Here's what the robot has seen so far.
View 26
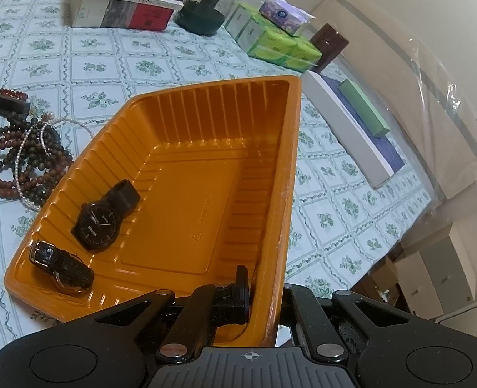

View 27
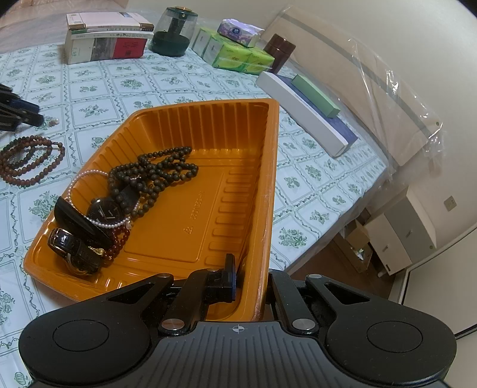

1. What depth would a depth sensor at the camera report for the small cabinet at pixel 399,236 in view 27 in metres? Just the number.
1.085
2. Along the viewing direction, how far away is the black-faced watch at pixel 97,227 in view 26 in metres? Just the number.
0.214
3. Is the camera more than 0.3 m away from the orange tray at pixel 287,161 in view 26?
No
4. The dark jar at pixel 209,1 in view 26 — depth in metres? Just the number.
0.524
